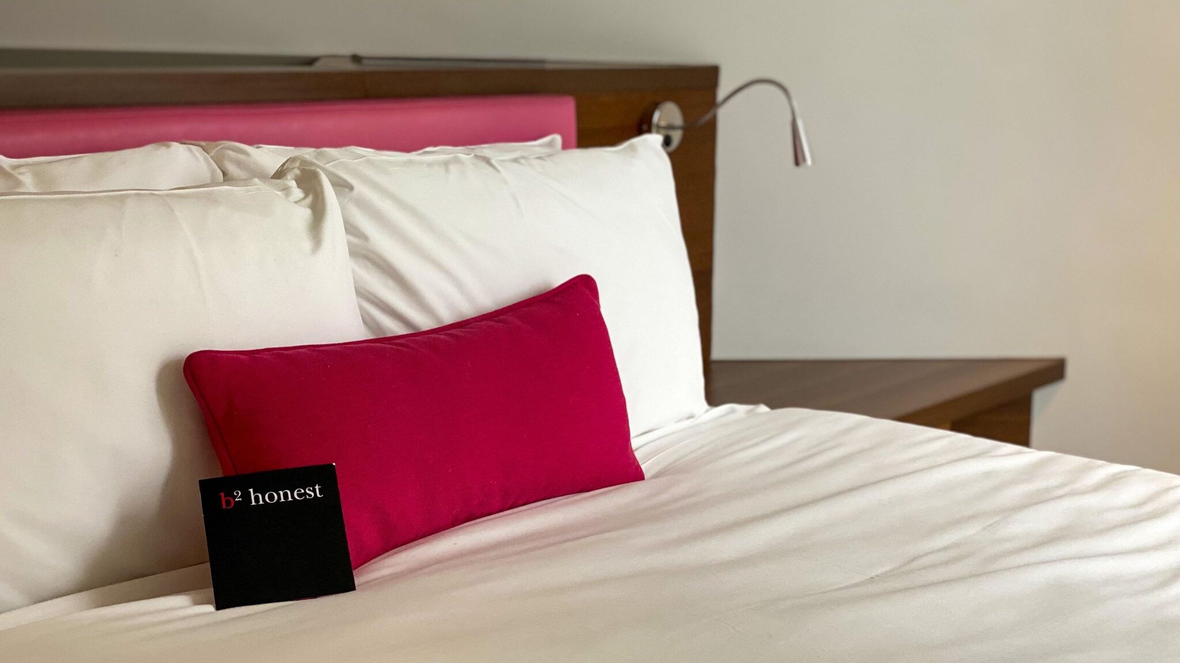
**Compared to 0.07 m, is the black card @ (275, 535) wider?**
yes

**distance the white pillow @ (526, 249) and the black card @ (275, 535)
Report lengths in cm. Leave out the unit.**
49.7

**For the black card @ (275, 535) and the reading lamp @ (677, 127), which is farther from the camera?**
reading lamp

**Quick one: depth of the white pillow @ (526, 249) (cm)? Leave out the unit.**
186.5

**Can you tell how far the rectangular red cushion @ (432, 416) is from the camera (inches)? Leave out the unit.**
63.0

